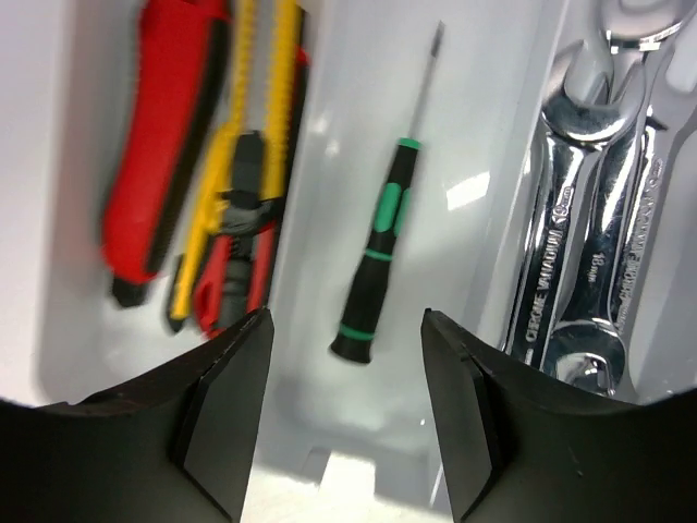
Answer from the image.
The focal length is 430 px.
Q1. Looking at this wrist camera image, in which direction, left or right, would the wrench located at (579, 128) have to be shifted to sit in line with the gripper?
(a) right
(b) left
A1. (b)

Q2. To reach the wrench located at (579, 128), does the screwdriver located at (352, 343) need to go left or right, judging by the image?
(a) left
(b) right
A2. (b)

Q3. Compared with the screwdriver located at (352, 343), is the wrench located at (579, 128) down or up in the picture?
(a) up
(b) down
A3. (a)

